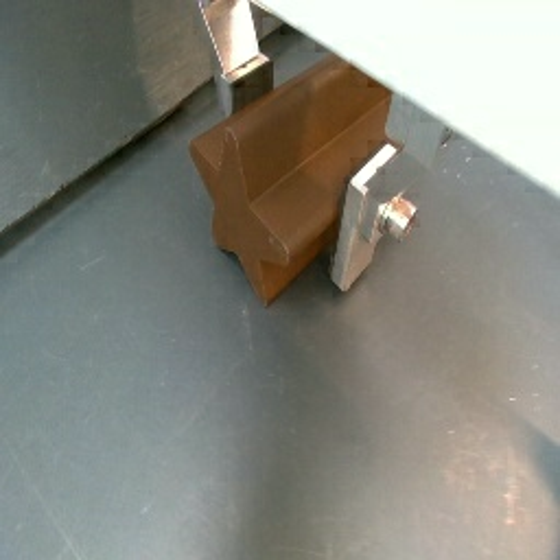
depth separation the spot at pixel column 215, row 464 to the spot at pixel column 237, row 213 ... 0.02 m
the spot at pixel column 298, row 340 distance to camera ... 0.13 m
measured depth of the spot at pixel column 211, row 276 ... 0.14 m
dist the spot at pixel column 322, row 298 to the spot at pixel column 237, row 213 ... 0.04 m
